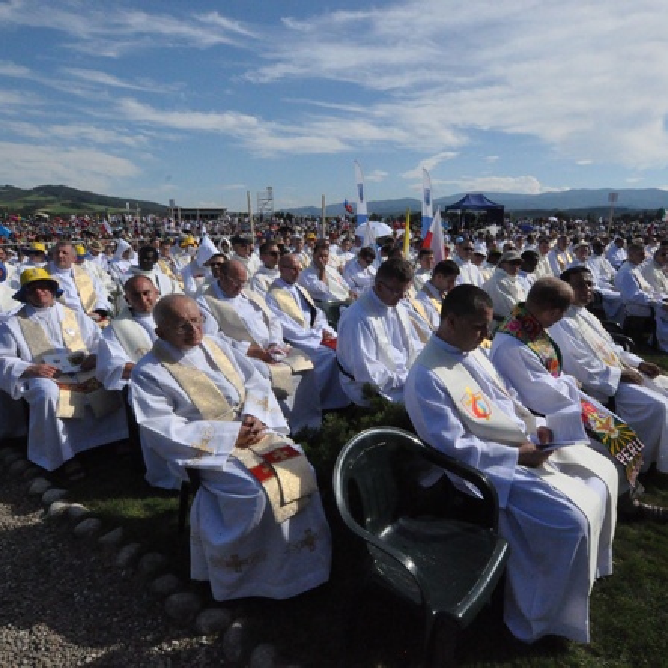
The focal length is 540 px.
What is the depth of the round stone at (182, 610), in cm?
330.7
